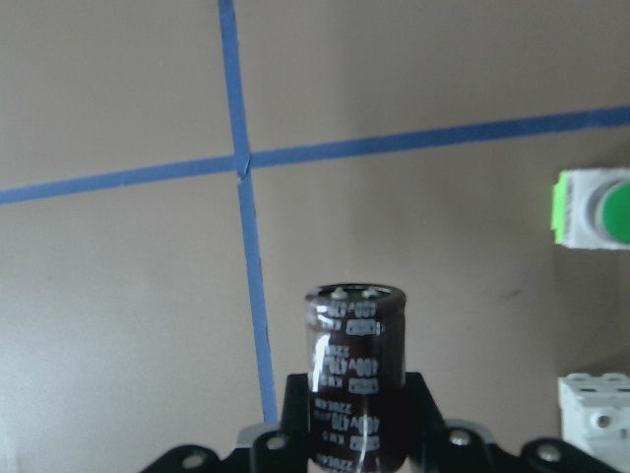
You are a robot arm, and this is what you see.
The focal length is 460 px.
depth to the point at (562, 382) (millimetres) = 250
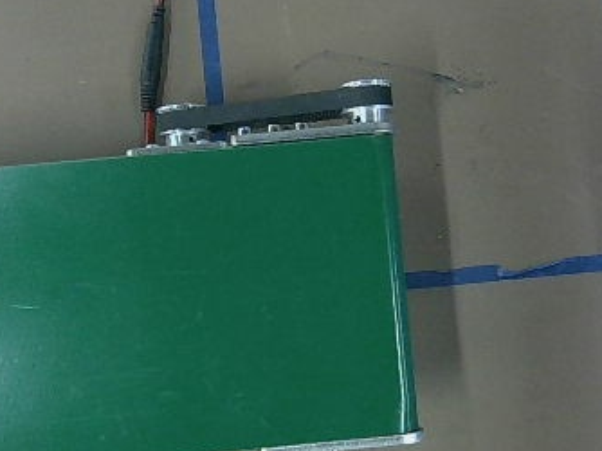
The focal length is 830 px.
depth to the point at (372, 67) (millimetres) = 482
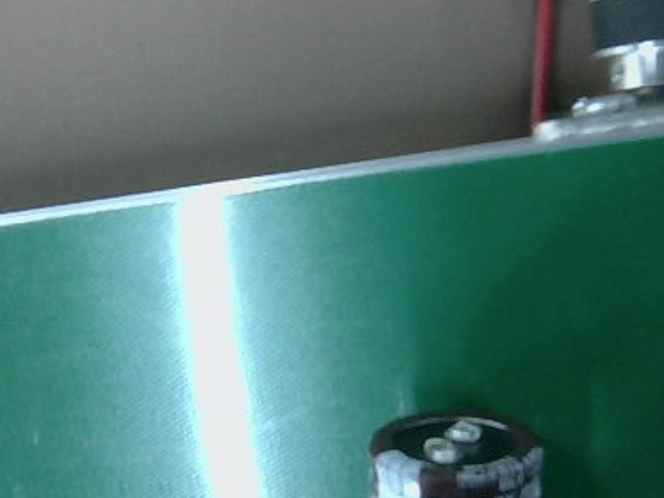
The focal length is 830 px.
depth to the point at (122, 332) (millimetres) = 173
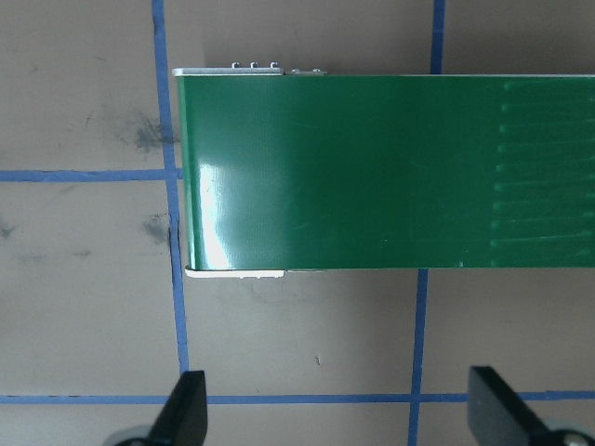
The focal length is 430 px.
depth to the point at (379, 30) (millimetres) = 375
